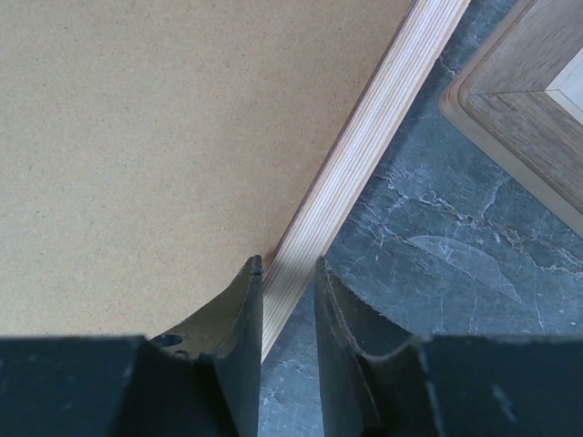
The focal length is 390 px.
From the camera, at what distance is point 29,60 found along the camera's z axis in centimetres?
15.1

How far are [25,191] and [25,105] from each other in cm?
3.4

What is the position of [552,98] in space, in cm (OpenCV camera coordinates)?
(8.8, -4.0, 13.1)

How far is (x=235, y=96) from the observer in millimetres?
151

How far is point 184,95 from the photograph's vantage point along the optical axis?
0.151 metres

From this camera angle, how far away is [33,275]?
0.164 metres

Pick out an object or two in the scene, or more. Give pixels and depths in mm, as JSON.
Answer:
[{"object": "board", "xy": [92, 137], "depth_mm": 154}]

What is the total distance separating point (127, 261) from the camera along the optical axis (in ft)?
0.532

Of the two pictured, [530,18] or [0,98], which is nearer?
[530,18]

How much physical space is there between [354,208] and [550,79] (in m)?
0.081

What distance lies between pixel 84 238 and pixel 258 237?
0.234ft

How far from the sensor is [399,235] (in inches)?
6.49

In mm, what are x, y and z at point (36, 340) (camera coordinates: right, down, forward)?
(-22, 10, 34)

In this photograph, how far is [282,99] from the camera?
0.496ft

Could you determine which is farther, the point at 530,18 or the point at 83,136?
the point at 83,136

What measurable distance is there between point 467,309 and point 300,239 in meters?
0.080

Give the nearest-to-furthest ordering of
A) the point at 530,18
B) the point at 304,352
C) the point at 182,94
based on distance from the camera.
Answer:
the point at 530,18 < the point at 182,94 < the point at 304,352

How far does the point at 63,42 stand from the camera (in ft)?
0.491
